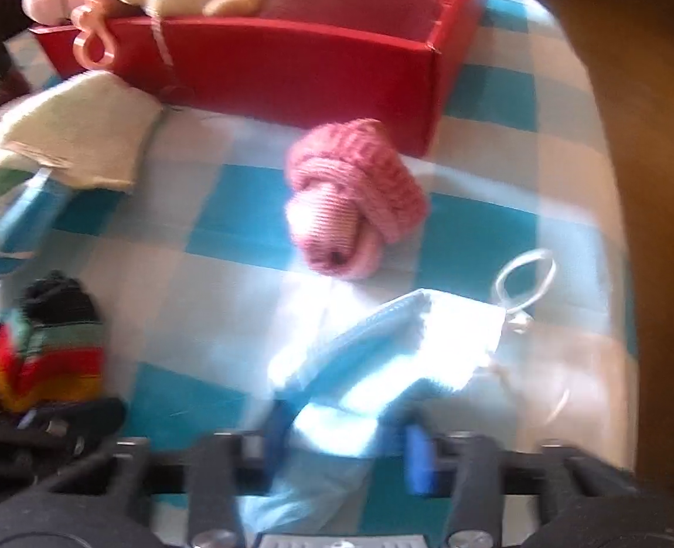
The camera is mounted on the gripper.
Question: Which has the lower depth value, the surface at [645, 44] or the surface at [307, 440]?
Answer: the surface at [307, 440]

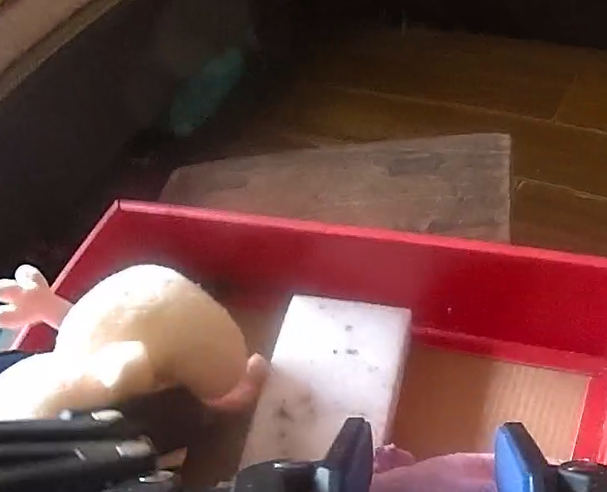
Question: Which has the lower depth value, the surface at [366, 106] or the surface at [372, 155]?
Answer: the surface at [372, 155]

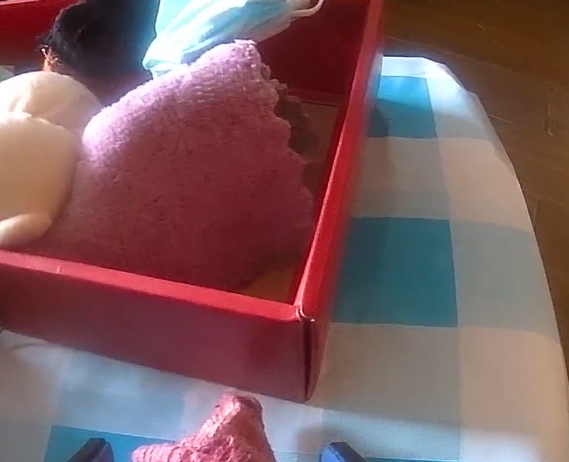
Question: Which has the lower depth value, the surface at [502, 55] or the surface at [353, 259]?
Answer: the surface at [353, 259]

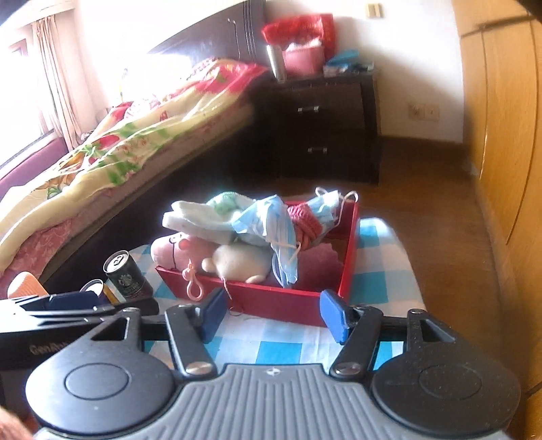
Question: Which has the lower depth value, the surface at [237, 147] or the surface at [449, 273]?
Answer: the surface at [449, 273]

